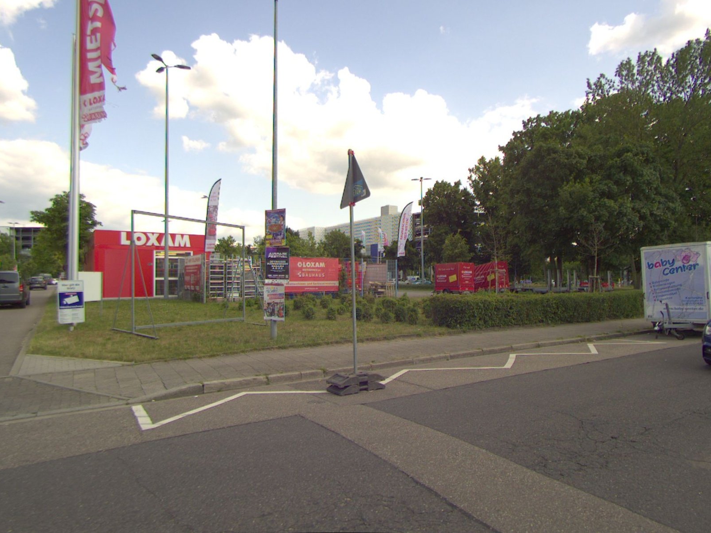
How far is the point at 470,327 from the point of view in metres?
12.6

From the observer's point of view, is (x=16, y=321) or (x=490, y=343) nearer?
(x=490, y=343)

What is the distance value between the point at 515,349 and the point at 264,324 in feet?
21.8

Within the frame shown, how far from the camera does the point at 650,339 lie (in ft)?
35.8

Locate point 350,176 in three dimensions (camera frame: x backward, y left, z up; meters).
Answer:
(-6.60, 0.07, 1.30)

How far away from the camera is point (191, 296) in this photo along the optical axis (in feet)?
70.2

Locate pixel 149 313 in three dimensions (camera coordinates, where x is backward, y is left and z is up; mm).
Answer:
(-14821, 7093, -1541)

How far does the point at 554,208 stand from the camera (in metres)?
30.3

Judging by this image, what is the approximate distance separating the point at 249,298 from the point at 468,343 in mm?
12062

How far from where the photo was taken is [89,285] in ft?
50.5

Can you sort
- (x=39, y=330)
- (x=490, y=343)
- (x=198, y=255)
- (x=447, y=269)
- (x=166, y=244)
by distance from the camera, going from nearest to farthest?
(x=490, y=343) < (x=39, y=330) < (x=198, y=255) < (x=166, y=244) < (x=447, y=269)

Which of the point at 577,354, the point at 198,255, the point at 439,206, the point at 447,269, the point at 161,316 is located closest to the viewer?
the point at 577,354

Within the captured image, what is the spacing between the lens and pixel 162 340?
30.2 feet

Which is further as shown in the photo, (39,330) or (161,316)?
(161,316)

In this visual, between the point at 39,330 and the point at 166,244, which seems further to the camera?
the point at 166,244

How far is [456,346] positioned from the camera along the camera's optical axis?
9601mm

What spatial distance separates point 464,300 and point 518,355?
12.9 ft

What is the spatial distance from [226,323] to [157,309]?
19.1 feet

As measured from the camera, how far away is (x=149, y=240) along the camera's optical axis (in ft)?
78.3

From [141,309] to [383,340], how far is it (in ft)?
35.6

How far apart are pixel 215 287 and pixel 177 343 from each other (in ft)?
39.4

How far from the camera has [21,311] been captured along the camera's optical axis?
59.0 ft

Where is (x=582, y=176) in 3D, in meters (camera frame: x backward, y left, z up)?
(-27.61, -14.09, 5.35)
